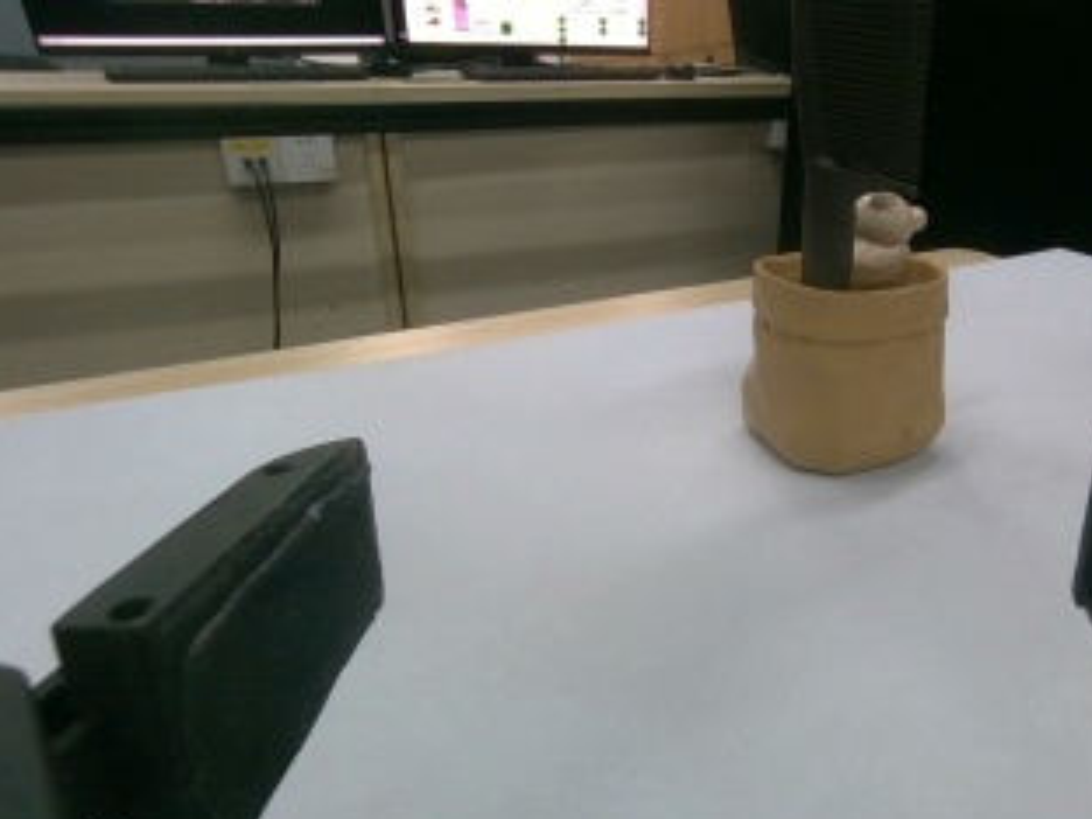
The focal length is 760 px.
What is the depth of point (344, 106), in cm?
128.7
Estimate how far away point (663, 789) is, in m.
0.181
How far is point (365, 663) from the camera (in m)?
0.214
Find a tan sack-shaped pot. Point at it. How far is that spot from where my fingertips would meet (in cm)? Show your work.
Where the fingertips would meet: at (716, 470), depth: about 11.4 cm
Tan sack-shaped pot: at (845, 379), depth: about 28.9 cm
Ahead = object depth - fingertip depth = 28.9 - 11.4 = 17.5 cm
Right of the fingertips: about 6.4 cm
Down from the fingertips: about -2.3 cm
Distance = sqrt(ahead^2 + right^2 + down^2) = sqrt(17.5^2 + 6.4^2 + (-2.3)^2) = 18.8 cm
